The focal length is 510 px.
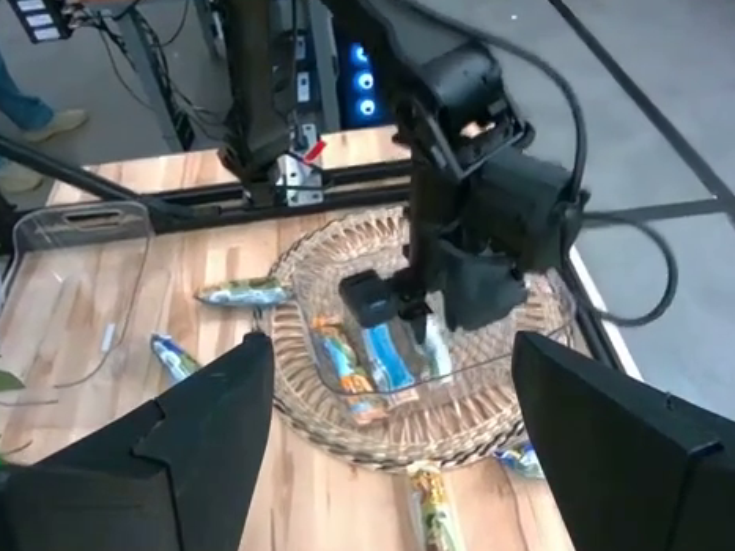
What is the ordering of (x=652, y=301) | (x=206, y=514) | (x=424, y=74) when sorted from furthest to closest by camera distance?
(x=652, y=301) → (x=424, y=74) → (x=206, y=514)

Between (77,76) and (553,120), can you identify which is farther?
(77,76)

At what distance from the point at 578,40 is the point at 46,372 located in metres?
2.97

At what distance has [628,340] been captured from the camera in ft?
5.12

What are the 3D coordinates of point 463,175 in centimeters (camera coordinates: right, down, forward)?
(6.4, -6.7, 34.5)

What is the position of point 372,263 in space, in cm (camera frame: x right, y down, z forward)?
(0.6, -1.6, 67.8)

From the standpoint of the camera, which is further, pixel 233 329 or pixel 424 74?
pixel 233 329

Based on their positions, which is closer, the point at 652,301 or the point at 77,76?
the point at 652,301

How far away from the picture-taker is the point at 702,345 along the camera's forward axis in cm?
154.2

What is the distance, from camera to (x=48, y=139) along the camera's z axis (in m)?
2.33

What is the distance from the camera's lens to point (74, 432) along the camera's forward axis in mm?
555

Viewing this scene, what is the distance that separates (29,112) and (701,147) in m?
2.91

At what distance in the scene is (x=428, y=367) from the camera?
566mm

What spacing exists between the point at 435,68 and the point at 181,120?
1678 millimetres

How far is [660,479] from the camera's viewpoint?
0.07 meters

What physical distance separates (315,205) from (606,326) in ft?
1.35

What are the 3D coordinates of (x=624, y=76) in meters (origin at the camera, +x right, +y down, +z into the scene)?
(1.251, -0.971, 2.502)

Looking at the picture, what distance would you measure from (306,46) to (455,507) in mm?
1799

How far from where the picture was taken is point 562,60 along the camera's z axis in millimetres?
2629

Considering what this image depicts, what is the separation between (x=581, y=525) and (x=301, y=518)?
0.46 metres

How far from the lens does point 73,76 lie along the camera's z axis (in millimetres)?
2692

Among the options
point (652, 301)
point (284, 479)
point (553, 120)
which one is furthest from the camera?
point (553, 120)

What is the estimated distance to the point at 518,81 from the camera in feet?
8.30
